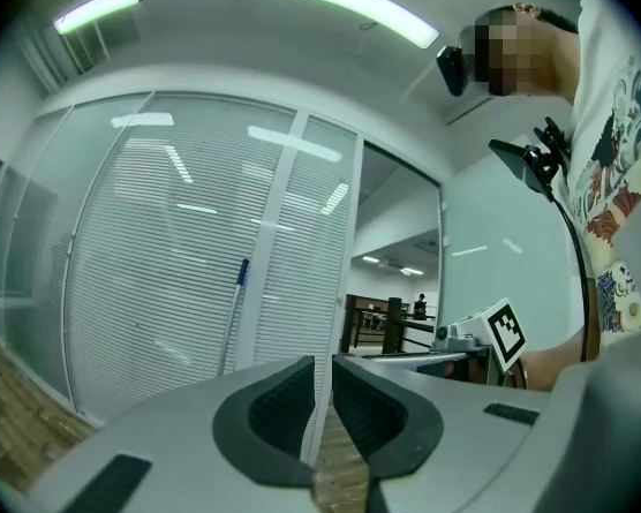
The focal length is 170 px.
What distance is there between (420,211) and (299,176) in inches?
86.97

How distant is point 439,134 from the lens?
5.546 ft

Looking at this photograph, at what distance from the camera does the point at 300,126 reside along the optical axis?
1.06m

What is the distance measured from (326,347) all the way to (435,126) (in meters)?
2.73

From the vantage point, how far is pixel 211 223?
814 millimetres

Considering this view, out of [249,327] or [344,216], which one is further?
[344,216]

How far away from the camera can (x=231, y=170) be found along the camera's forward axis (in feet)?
2.91

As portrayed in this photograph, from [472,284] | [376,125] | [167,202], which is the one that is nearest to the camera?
[167,202]

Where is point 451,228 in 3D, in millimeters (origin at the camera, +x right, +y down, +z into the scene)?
(1126, -256, 1290)

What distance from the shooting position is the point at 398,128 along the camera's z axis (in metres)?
1.40

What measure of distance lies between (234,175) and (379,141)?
115.1 centimetres

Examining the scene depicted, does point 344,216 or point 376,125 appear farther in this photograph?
point 376,125

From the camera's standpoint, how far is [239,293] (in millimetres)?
750

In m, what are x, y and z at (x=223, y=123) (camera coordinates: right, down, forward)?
(-0.634, -0.882, 0.914)

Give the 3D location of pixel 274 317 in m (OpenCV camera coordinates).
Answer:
(-0.232, 0.309, 0.830)

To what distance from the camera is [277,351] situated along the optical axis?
80.2 cm

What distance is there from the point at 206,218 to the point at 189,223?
3.75 inches

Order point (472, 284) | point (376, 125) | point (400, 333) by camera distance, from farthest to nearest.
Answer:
point (400, 333) > point (376, 125) > point (472, 284)

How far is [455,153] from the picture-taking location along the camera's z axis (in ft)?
5.68

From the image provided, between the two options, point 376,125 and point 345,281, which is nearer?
point 345,281

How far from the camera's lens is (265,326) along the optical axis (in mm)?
809

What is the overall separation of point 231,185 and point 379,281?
387.1cm

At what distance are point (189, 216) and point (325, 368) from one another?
3.635 feet
